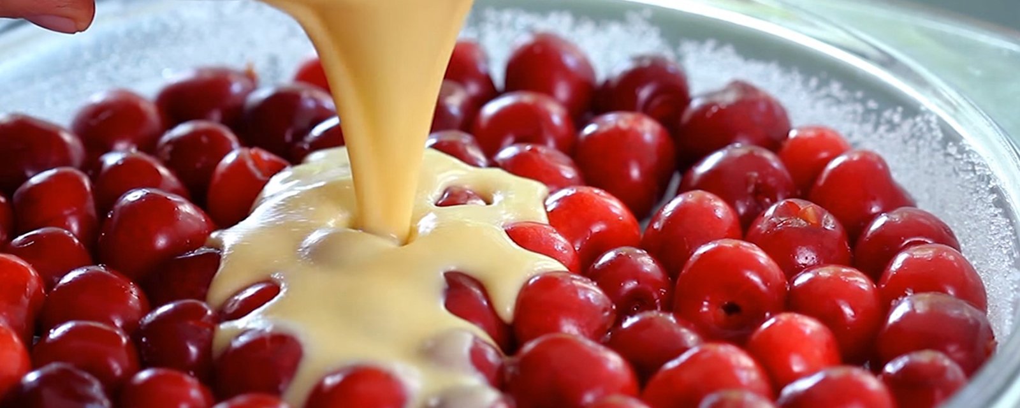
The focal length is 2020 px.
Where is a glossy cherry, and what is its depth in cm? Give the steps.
Position in the image: (729, 290)
Endpoints: (673, 302), (785, 278)
Size in the image = √((785 − 673)² + (302 − 278)²) = 115 px
Actual size ≈ 2.1 cm
Distance = focal length × actual size / size in the image = 2020 × 2.1 / 115 = 36.9 cm
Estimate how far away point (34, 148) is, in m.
0.43
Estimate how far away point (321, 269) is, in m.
0.37
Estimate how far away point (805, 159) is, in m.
0.43
